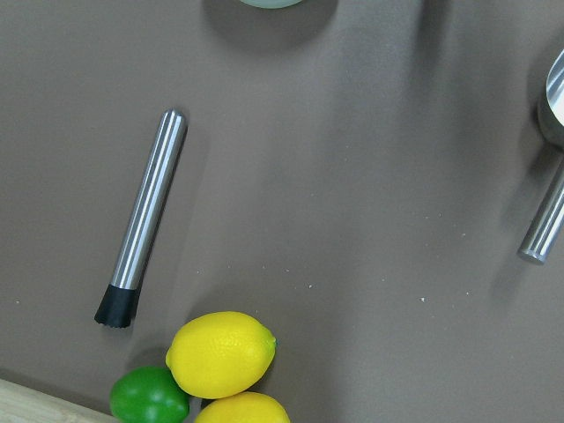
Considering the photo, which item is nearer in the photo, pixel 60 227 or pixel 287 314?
pixel 287 314

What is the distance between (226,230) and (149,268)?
84mm

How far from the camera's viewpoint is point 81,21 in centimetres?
42.8

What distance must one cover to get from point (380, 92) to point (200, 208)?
0.655 ft

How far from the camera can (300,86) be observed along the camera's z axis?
38.6cm

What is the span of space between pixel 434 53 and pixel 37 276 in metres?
0.44

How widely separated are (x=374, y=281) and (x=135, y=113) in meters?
0.28

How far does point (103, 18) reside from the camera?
1.392 ft

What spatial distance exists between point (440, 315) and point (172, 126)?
11.58 inches

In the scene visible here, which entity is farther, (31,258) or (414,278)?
(31,258)

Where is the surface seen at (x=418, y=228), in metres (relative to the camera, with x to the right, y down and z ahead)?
(0.119, 0.016, 0.359)

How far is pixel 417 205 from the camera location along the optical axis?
1.184 ft

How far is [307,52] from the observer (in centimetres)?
38.8

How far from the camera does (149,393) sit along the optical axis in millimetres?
337

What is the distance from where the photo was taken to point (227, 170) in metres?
0.39

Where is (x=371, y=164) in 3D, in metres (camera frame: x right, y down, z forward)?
(0.080, -0.042, 0.370)

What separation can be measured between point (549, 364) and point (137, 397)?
341mm

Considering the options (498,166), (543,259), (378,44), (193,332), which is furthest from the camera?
(378,44)

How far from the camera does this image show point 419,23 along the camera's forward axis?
1.231ft

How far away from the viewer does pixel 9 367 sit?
0.40 m

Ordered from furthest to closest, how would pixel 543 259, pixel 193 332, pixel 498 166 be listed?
1. pixel 498 166
2. pixel 193 332
3. pixel 543 259

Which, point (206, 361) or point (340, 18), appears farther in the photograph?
point (340, 18)

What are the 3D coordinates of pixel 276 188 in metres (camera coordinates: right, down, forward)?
(-0.006, -0.021, 0.381)
